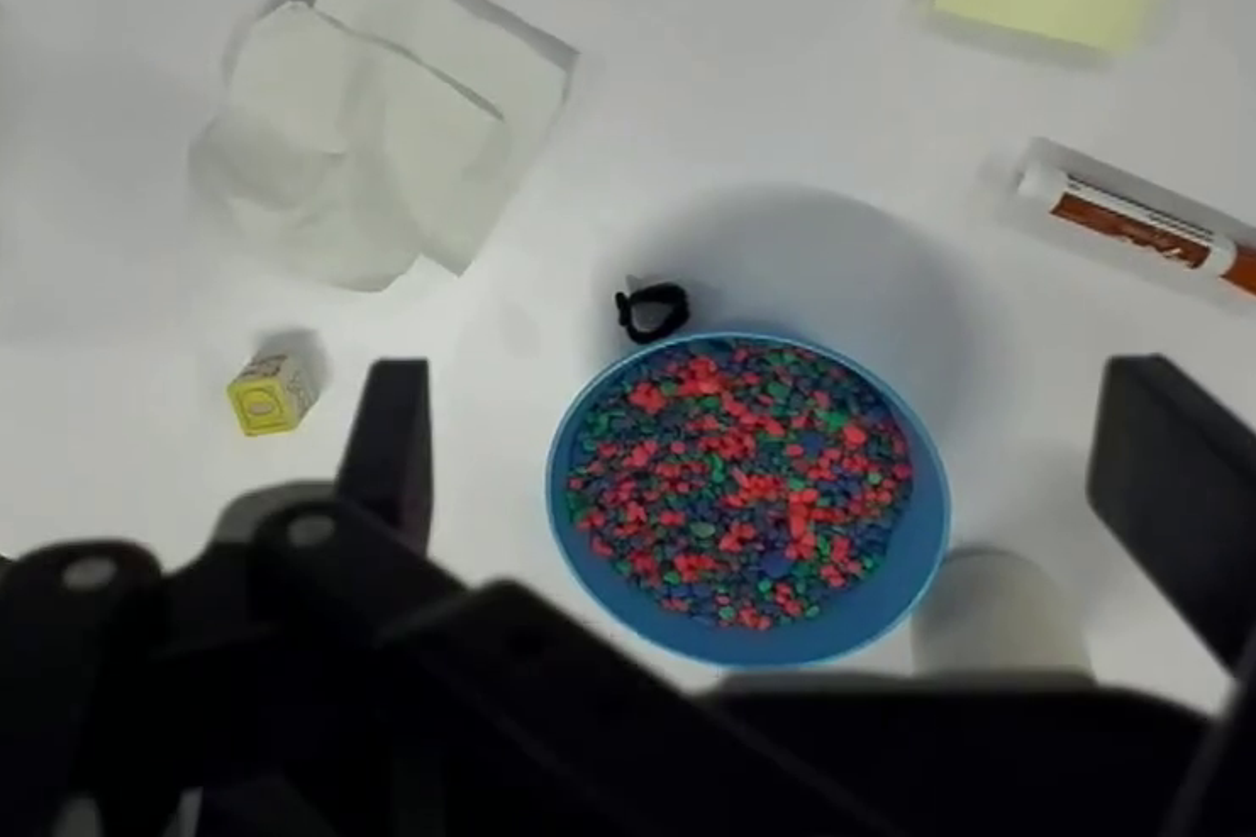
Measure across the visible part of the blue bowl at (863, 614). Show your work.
Physical span ~ 18.0 cm
Edges: (548, 498), (948, 498)
Span in the image = 948 - 548 = 400 px
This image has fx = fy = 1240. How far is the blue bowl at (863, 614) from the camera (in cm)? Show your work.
Distance from the camera = focal length * physical span / span in the image = 1240 * 18.0 / 400 = 55.8 cm
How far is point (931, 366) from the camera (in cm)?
58.1
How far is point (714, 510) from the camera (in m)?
0.601
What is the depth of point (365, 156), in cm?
59.5
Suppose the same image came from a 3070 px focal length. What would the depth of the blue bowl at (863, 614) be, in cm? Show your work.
Distance from the camera = focal length * physical span / span in the image = 3070 * 18.0 / 400 = 138.2 cm
